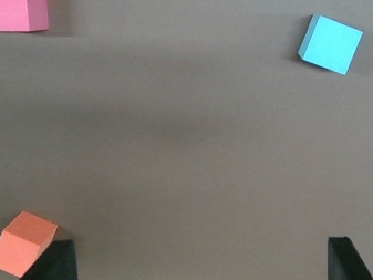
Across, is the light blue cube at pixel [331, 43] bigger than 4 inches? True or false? False.
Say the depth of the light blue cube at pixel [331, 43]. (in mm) Its depth is about 538 millimeters.
